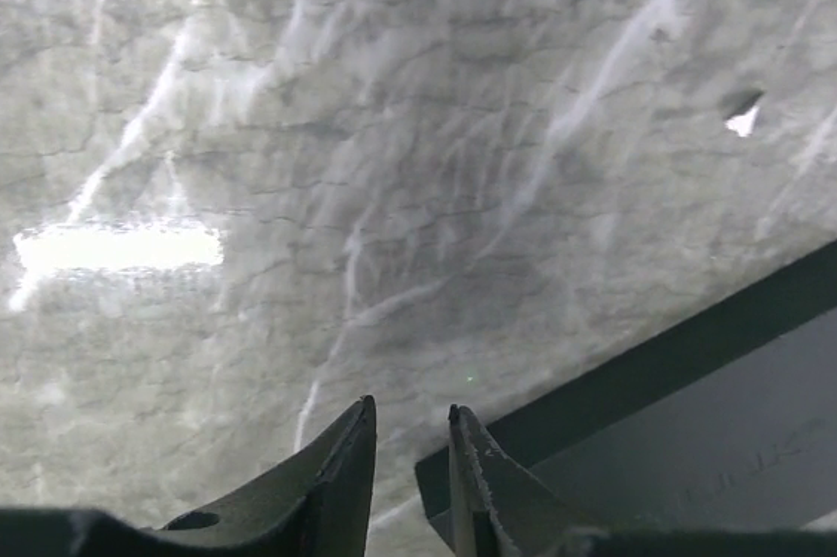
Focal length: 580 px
Lateral offset, tool tip to the switch at (705, 418) (centimetres)?
Answer:
Right by 8.9 cm
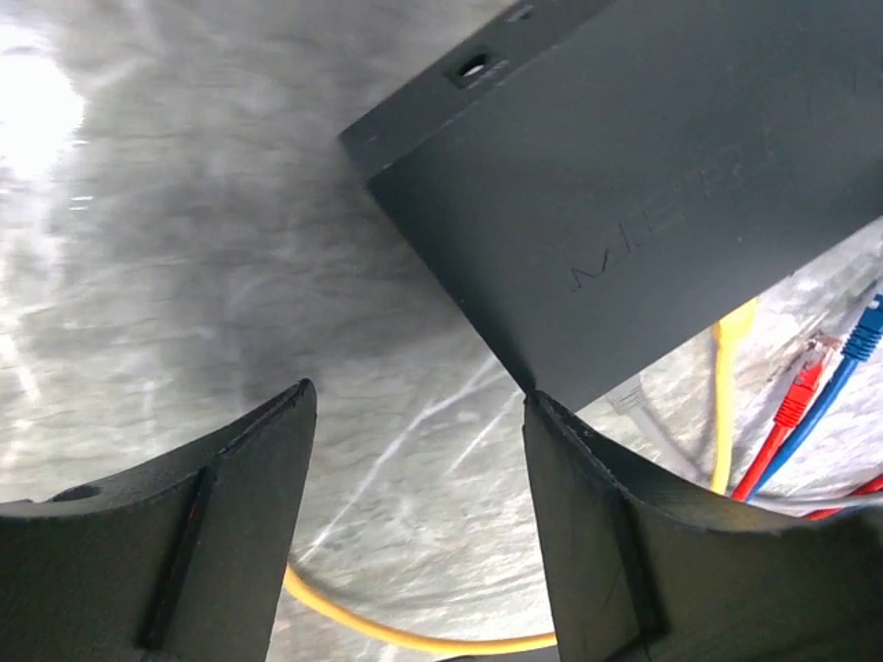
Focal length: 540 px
Lateral offset, tool tip to the red plug at (794, 408) (centimetres)?
Answer:
Right by 16.2 cm
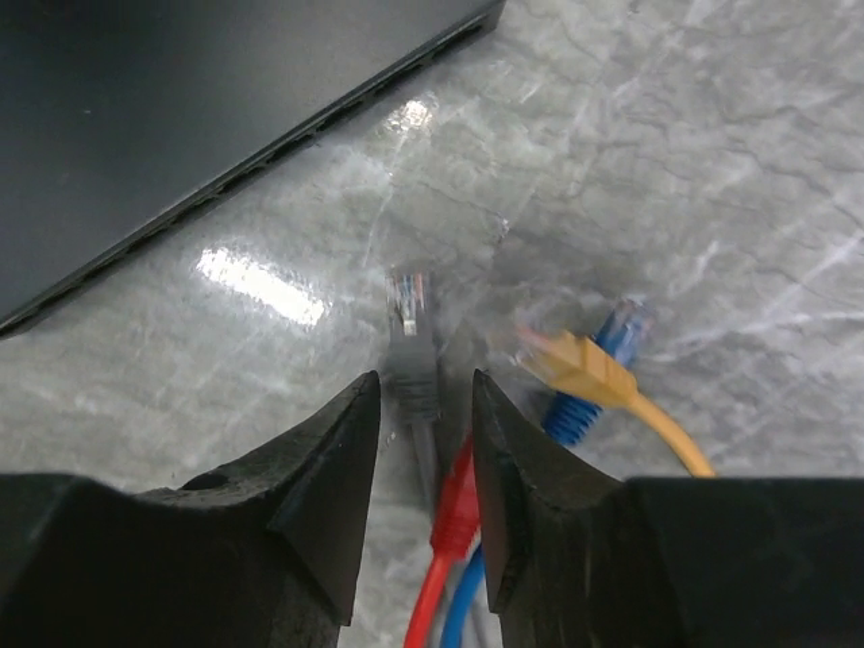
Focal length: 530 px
Lateral offset, tool tip to the grey network plug at (412, 344) (centimetres)?
Answer:
Left by 0.3 cm
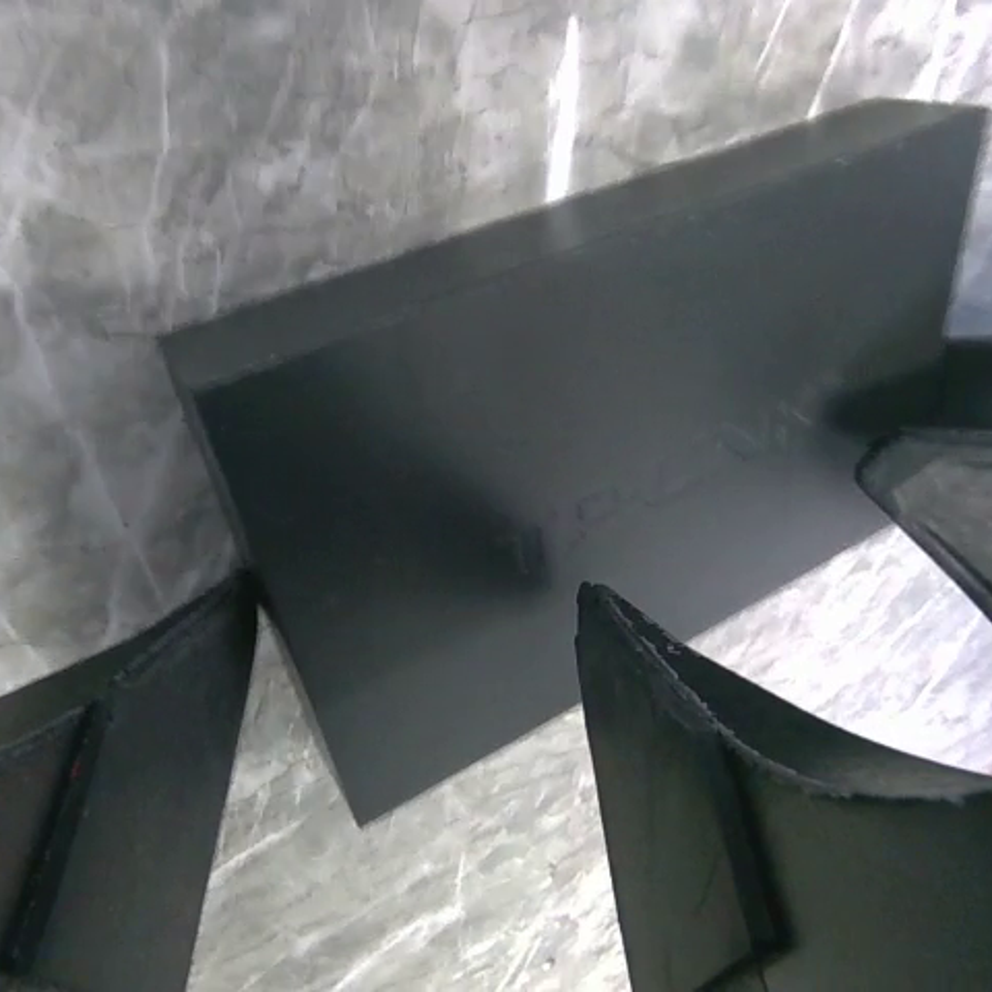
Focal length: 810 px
Lateral offset, tool tip to the switch (centimetres)?
Answer:
Right by 2.8 cm
